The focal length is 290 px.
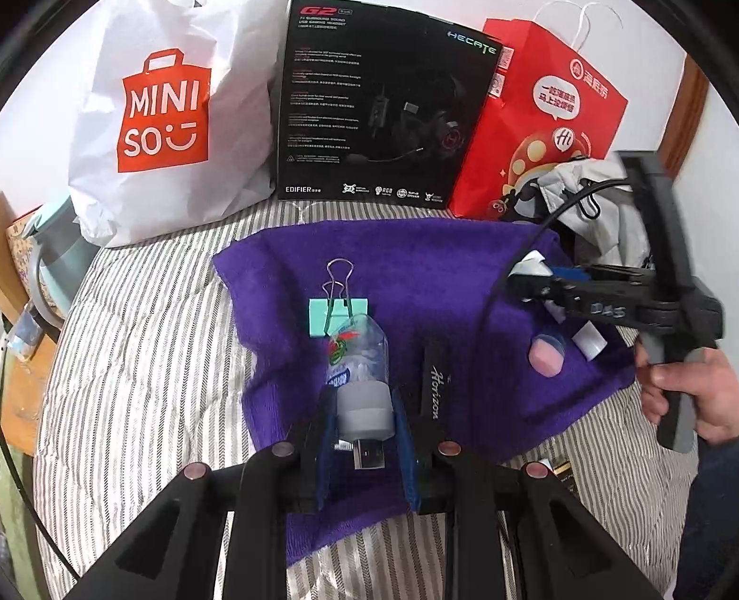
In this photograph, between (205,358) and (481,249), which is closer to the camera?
(205,358)

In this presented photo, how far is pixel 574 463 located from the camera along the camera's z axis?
0.550 feet

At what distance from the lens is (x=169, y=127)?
15.4cm

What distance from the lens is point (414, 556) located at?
0.120 metres

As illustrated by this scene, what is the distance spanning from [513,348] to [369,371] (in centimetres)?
14.3

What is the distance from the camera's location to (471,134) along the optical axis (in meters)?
0.277

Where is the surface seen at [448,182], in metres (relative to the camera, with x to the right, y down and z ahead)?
(0.096, -0.145, 0.327)

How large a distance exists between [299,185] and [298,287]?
14.7 cm

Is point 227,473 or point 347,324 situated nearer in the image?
point 227,473

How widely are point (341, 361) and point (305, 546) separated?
0.349 feet

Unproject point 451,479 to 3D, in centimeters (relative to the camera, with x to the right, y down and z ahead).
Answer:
(2.2, 4.6, 6.3)

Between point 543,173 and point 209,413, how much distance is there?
16.54 inches

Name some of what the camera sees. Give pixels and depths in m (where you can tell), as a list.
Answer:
- small clear bottle (356, 365)
- purple cloth (416, 293): 0.246 m
- white shopping bag (169, 113): 0.146 m

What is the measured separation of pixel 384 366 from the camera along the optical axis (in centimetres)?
17.0

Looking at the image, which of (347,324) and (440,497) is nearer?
(440,497)

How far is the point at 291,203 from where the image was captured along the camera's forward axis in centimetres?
31.4

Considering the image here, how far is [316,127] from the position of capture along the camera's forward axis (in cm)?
25.3

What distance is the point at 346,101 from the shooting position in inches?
9.27
